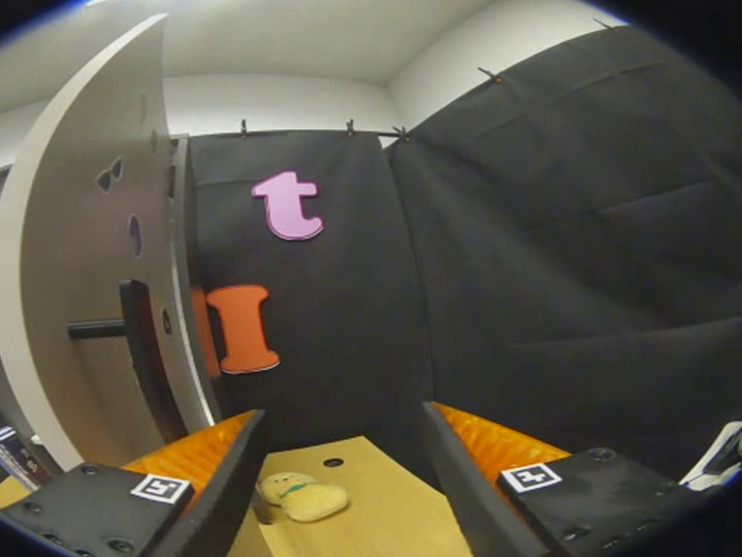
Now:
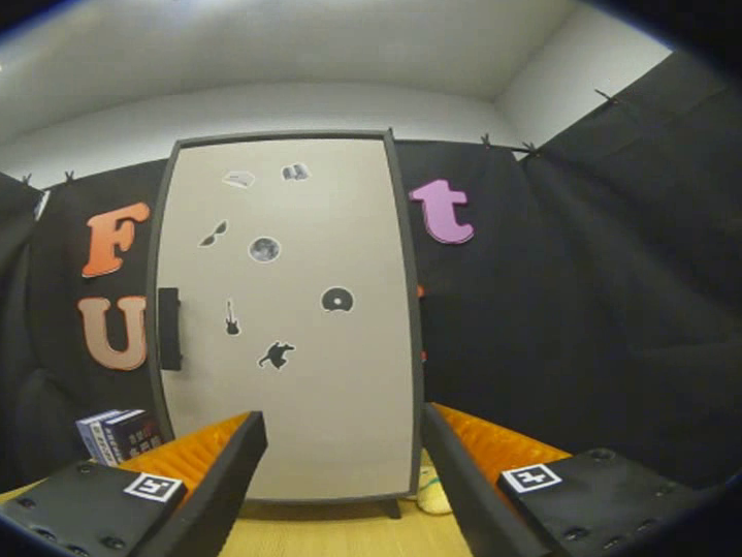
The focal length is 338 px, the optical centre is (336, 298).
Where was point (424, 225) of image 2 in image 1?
[266, 222]
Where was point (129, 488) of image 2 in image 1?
on the gripper
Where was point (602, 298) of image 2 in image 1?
[465, 285]
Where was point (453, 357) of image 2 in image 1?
[304, 352]
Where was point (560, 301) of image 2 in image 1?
[420, 290]
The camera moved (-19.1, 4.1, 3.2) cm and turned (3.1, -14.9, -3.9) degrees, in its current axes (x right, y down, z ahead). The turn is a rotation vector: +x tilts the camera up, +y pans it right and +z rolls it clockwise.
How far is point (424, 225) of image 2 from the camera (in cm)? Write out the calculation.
Match in image 1: (266, 222)
Lens distortion: too large to triangulate
Depth ≈ 95.6 cm
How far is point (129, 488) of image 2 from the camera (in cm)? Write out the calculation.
Match in image 1: it moves with the camera, so can't triangulate
Depth ≈ 6.7 cm
